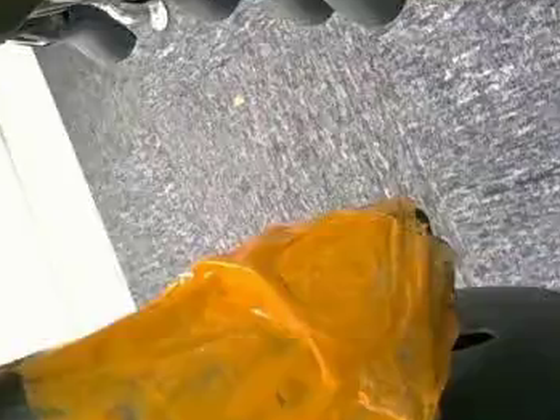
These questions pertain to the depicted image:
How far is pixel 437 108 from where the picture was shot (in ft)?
1.786

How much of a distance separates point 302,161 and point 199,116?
0.470ft

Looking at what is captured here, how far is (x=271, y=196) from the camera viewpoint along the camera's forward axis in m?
0.698

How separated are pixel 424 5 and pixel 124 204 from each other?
50.3 cm

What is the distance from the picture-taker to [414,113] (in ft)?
1.834

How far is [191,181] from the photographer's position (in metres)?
0.778

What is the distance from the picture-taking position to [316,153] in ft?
2.100

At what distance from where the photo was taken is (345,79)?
0.593m

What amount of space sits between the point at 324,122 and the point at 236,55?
0.118 metres

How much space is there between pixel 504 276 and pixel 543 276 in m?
0.030

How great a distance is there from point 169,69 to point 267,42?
0.152 metres

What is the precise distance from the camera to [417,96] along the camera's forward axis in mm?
553

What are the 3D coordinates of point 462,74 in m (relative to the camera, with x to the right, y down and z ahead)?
(0.134, -0.100, 0.521)

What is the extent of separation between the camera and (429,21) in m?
0.524

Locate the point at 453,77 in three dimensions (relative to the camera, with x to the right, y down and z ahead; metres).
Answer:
(0.128, -0.099, 0.528)

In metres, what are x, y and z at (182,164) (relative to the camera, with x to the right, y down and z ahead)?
(-0.112, -0.052, 0.781)

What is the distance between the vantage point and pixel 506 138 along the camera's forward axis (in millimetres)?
516

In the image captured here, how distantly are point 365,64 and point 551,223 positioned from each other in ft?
0.622
